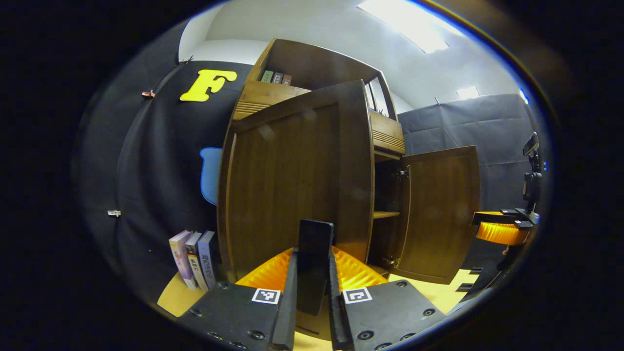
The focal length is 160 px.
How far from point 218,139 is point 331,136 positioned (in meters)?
0.72

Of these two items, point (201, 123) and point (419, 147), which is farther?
point (419, 147)

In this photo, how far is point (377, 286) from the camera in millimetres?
61

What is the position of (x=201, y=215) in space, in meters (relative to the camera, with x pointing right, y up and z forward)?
(-0.529, -0.210, 0.603)

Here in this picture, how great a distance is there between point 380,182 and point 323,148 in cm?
51.7

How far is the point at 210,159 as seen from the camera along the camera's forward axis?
646 mm

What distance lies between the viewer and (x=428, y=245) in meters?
0.37

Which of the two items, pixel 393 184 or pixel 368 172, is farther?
pixel 393 184

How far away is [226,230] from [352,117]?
13.01 inches

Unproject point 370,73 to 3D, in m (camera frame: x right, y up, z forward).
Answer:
(0.332, 0.644, 0.625)

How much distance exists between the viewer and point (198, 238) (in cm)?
40.4

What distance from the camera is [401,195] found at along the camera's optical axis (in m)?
0.49

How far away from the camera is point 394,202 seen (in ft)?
1.70

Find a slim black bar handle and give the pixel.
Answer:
(314, 253)

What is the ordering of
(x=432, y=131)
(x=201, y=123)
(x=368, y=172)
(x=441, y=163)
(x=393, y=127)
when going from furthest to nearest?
(x=432, y=131) > (x=201, y=123) > (x=393, y=127) > (x=441, y=163) > (x=368, y=172)

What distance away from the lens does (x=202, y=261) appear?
34.2 centimetres

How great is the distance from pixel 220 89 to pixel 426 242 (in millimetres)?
1270

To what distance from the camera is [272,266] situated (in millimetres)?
96
